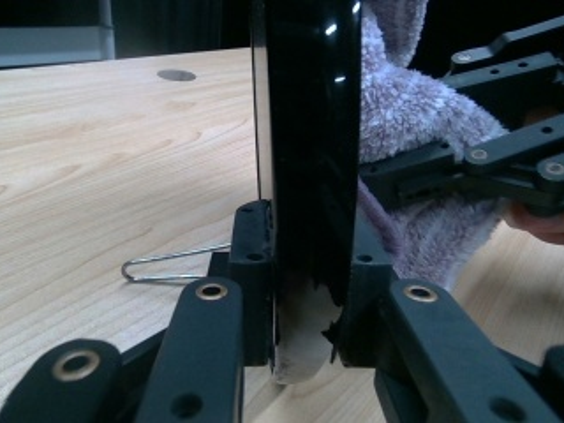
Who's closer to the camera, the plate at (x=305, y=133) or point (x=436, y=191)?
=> The plate at (x=305, y=133).
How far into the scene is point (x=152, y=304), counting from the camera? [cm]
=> 18.5 cm.
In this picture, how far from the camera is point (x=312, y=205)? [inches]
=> 2.6 in.
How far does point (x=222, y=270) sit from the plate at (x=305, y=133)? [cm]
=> 4.4 cm.
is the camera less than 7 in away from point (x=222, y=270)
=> Yep.
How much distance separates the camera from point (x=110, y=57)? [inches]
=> 66.7 in.
